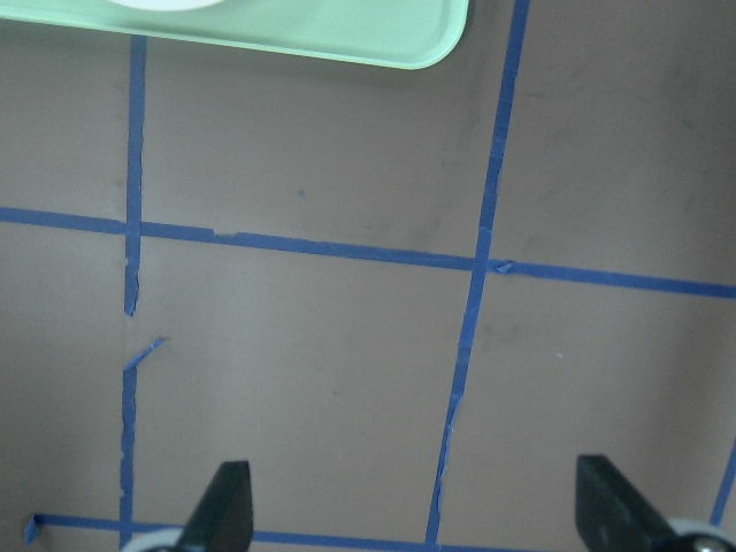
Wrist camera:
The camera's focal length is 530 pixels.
[INFO] point (567, 75) compared to point (403, 457), nearer: point (567, 75)
[INFO] depth at point (506, 336): 39.9 centimeters
[INFO] point (375, 261) distance from point (567, 75): 17.9 centimeters
[INFO] point (375, 261) camera depth: 38.1 centimeters
[INFO] distance camera to point (519, 114): 36.0 centimeters
